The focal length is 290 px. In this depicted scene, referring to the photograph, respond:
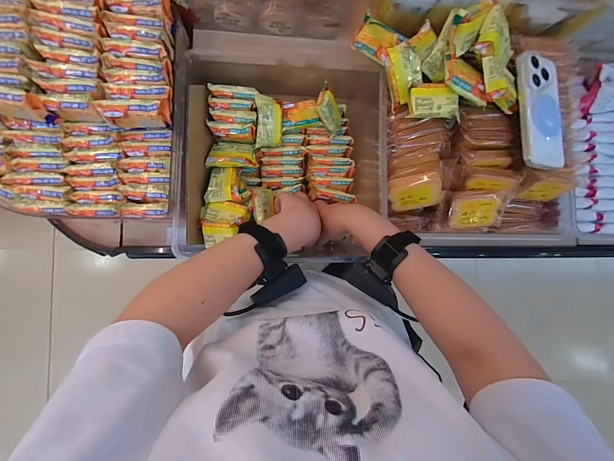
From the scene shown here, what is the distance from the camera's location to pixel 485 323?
0.285 meters

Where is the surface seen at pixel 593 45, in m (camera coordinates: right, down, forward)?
(0.454, -0.292, 0.456)

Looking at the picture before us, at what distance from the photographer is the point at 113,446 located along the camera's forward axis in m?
0.173

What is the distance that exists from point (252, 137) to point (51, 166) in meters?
0.275

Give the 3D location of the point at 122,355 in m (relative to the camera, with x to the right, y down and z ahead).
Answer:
(-0.136, 0.092, 0.212)

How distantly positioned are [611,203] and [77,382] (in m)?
0.793

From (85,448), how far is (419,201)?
44.0cm

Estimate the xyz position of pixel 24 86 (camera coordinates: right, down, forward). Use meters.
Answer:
(-0.333, -0.170, 0.340)

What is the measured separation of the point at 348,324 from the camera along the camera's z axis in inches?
11.57

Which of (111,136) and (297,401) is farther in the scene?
(111,136)

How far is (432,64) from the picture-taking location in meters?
0.383

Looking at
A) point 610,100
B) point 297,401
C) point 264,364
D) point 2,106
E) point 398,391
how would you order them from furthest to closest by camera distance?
point 610,100 → point 2,106 → point 264,364 → point 398,391 → point 297,401

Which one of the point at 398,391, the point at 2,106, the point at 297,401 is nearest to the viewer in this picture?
the point at 297,401

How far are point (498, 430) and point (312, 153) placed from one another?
43.1cm

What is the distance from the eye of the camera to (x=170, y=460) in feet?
0.544

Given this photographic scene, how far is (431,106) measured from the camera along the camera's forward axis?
0.383m

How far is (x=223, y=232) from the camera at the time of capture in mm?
410

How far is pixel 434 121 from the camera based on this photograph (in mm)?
411

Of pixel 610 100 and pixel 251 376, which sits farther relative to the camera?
pixel 610 100

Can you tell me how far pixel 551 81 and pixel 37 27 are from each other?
0.667 meters

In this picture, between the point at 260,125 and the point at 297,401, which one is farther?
the point at 260,125

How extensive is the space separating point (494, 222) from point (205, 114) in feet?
1.585

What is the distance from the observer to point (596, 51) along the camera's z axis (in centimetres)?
46.7
